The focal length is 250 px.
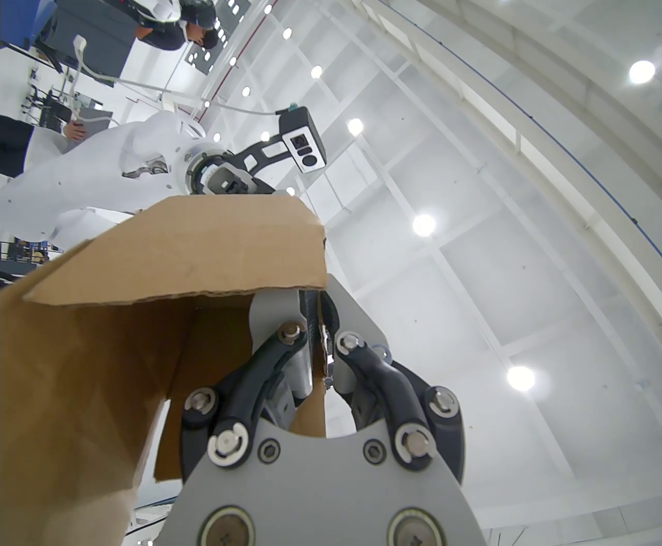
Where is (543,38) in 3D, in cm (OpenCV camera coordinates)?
(303.9, -331.4, 293.4)

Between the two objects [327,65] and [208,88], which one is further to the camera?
[208,88]

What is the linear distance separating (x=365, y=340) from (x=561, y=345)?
5.569m

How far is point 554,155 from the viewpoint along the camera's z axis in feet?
10.670

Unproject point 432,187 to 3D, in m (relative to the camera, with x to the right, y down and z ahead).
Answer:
(2.140, -1.772, 4.735)

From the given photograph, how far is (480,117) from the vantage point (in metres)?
4.129

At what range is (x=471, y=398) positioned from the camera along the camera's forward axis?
176.89 inches

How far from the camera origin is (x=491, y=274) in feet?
14.022

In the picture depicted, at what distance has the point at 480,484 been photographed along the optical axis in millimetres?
4586

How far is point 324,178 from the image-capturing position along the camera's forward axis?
6.516 m

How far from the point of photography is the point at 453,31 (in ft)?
12.974

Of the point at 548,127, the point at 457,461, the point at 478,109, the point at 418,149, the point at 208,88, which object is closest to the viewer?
the point at 457,461

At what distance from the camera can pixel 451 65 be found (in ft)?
12.781

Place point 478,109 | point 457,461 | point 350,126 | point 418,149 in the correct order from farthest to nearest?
point 350,126 > point 418,149 > point 478,109 > point 457,461

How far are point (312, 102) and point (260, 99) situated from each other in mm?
1854

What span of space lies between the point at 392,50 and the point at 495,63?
7.944 feet

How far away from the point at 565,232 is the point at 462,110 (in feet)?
8.896

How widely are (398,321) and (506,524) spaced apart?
5061 millimetres

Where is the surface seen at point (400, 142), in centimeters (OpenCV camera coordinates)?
(172.3, -299.7, 534.7)

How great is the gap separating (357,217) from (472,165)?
2480 mm

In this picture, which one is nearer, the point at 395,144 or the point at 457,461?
the point at 457,461

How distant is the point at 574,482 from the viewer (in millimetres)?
3794

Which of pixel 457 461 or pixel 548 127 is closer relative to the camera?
pixel 457 461
